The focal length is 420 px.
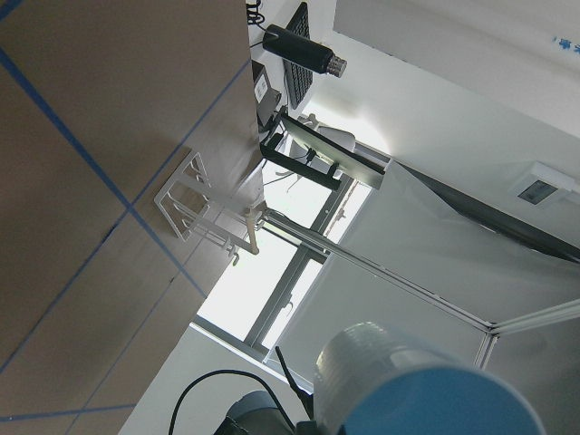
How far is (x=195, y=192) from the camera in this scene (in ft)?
3.09

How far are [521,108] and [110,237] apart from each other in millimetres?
2198

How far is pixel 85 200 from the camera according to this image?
2.008 feet

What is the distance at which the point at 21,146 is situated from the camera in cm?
46.6

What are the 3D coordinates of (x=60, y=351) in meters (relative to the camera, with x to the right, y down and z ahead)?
(-0.411, 0.235, 0.751)

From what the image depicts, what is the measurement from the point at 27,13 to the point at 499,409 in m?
0.49

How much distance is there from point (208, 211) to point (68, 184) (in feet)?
1.69

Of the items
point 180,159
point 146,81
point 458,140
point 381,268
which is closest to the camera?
point 146,81

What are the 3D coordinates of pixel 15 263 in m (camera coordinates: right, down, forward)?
(-0.356, 0.056, 0.544)

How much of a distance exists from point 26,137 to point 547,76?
251.0 centimetres

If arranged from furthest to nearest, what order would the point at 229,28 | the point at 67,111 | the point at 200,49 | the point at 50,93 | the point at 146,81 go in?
the point at 229,28 > the point at 200,49 > the point at 146,81 > the point at 67,111 > the point at 50,93

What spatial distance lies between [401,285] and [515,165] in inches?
60.94

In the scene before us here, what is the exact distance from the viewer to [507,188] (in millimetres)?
2798

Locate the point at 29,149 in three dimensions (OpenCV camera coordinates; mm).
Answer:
(-297, -81, 478)

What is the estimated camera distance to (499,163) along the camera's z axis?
2617 millimetres

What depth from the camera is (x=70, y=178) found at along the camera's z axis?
1.844ft

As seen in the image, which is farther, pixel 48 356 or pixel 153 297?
pixel 153 297

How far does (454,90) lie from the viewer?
230.5 cm

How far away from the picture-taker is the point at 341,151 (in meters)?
1.11

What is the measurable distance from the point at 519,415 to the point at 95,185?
60.3cm

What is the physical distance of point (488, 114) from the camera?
233.1cm

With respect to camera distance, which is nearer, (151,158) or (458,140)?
(151,158)
